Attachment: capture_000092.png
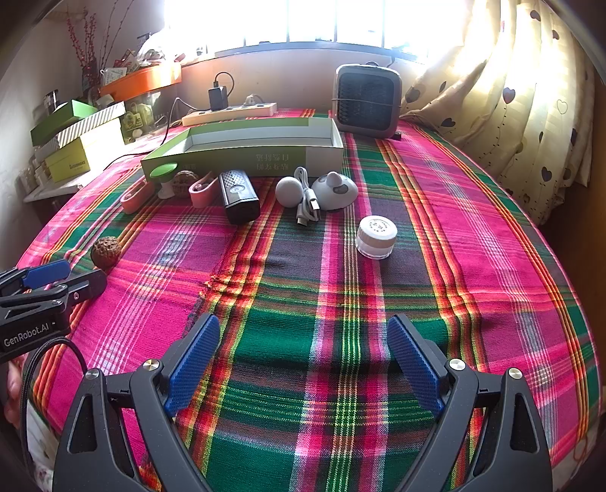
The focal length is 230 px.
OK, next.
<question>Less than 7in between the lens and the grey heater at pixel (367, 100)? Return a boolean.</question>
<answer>False</answer>
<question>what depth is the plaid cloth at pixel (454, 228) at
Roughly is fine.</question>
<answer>Roughly 7in.</answer>
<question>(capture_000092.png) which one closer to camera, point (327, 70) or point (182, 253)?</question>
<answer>Point (182, 253).</answer>
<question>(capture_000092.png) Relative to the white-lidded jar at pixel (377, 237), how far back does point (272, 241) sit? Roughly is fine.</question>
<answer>Roughly 1in.</answer>
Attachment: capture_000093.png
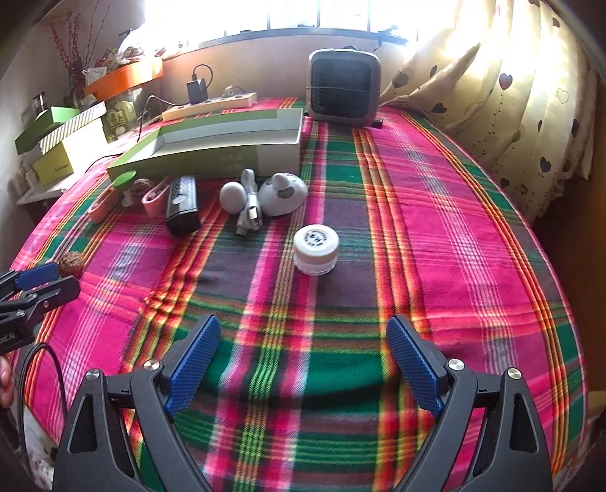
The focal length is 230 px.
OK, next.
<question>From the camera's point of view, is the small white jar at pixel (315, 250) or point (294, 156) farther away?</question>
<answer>Point (294, 156).</answer>
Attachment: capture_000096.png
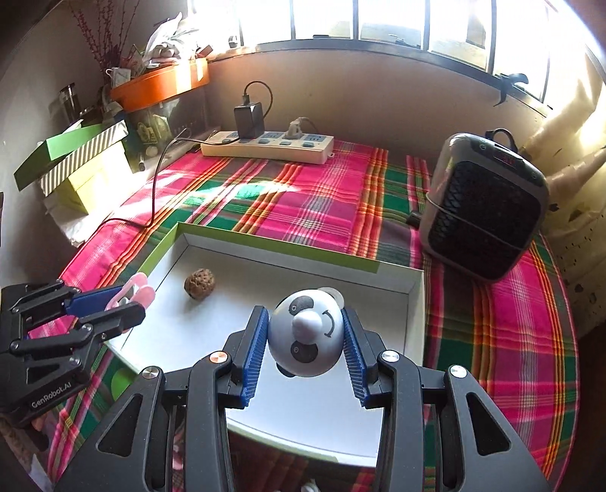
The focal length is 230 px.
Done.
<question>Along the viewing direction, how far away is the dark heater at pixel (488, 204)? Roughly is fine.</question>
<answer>Roughly 6in.</answer>
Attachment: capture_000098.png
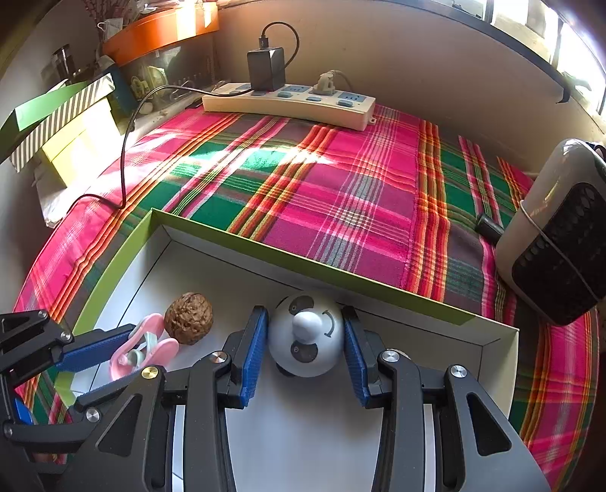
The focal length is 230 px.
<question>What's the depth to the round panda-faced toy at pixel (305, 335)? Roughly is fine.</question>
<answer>Roughly 4in.</answer>
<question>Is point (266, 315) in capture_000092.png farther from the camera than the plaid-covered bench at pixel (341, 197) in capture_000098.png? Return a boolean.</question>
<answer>False</answer>
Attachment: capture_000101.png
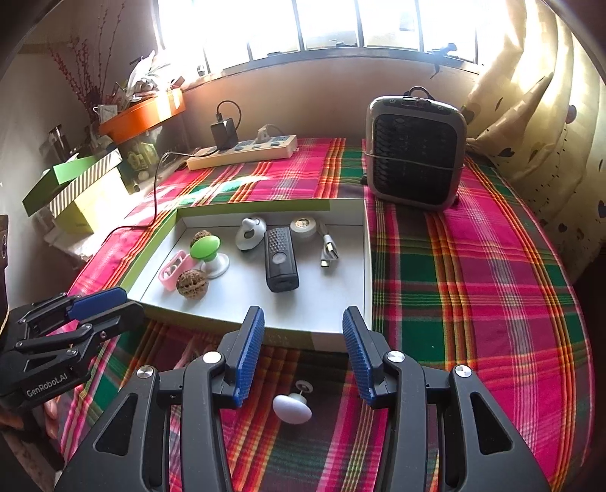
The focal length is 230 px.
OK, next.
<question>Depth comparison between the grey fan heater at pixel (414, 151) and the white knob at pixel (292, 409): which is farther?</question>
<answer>The grey fan heater.</answer>
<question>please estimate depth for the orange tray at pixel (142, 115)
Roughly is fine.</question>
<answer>Roughly 16in.</answer>
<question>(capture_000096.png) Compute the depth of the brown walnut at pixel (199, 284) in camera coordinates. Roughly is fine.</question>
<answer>Roughly 7in.</answer>
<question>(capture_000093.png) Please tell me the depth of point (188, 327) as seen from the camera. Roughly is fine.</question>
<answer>Roughly 5in.</answer>
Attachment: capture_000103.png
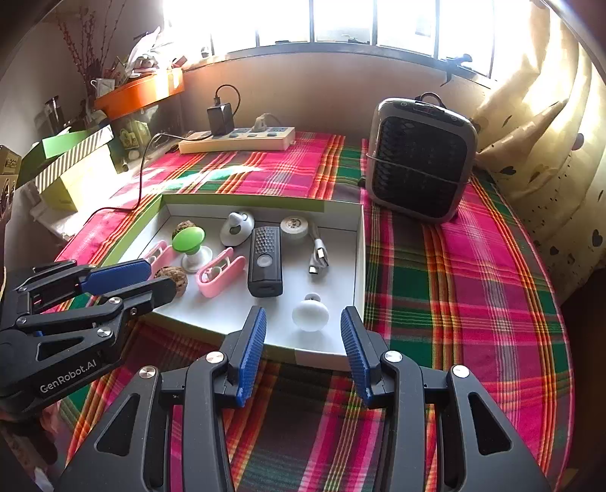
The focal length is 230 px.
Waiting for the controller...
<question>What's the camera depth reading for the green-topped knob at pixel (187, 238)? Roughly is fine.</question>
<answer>Roughly 8in.</answer>
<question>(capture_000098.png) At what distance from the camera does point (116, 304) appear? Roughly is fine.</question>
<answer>Roughly 5in.</answer>
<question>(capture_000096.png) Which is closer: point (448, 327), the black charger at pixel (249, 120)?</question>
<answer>Point (448, 327).</answer>
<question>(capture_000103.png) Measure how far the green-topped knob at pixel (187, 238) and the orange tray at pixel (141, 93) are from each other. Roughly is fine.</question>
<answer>Roughly 19in.</answer>
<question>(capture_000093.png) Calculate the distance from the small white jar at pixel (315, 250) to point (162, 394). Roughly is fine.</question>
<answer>Roughly 4in.</answer>
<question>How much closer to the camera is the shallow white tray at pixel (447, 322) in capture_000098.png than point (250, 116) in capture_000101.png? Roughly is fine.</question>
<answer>17in.</answer>
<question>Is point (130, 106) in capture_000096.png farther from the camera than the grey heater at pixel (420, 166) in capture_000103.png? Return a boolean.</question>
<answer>True</answer>
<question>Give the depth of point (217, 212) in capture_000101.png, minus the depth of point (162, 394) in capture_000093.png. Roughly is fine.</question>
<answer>8in.</answer>
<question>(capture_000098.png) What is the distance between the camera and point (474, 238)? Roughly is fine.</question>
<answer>Roughly 6in.</answer>
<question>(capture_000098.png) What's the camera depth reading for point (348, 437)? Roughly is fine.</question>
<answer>Roughly 4in.</answer>
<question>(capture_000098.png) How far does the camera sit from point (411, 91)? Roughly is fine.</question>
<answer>Roughly 11in.</answer>
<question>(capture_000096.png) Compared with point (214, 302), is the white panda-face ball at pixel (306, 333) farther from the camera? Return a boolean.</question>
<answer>False</answer>
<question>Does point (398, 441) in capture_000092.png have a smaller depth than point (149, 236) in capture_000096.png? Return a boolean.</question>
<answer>True</answer>
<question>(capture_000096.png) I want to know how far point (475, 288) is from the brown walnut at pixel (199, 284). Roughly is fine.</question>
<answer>Roughly 11in.</answer>
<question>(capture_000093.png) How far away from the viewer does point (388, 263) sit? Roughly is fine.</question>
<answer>Roughly 6in.</answer>
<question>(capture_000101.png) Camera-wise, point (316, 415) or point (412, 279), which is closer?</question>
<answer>Point (316, 415).</answer>
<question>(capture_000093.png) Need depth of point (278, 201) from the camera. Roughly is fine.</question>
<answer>Roughly 7in.</answer>
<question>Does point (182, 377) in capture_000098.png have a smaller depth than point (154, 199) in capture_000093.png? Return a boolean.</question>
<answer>True</answer>
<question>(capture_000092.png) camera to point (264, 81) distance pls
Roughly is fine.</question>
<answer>Roughly 22in.</answer>
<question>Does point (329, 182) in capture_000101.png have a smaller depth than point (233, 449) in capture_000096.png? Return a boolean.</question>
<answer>False</answer>
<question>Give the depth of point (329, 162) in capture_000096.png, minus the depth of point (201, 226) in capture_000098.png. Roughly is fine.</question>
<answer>9in.</answer>
